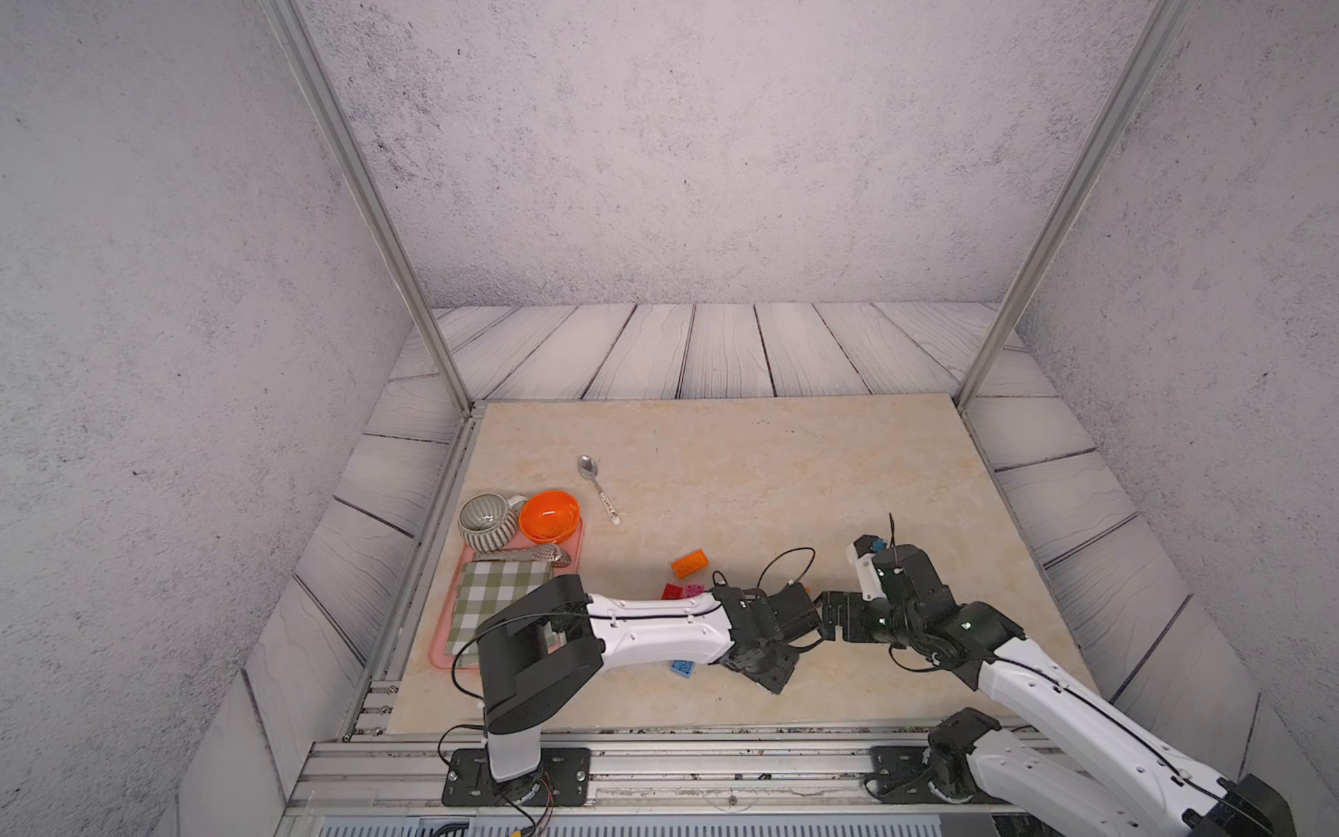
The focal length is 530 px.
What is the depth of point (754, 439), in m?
1.17
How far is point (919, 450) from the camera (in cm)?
114.8
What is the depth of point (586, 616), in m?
0.48
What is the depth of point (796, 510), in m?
1.04
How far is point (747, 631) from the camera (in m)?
0.59
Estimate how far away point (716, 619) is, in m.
0.58
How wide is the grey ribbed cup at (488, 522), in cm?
12.4
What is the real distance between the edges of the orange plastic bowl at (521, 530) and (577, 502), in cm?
11.2
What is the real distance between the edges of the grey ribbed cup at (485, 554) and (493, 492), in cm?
12.0
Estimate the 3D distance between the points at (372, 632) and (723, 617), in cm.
69.3
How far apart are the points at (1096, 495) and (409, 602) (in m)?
1.20
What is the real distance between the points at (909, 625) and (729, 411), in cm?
69.1
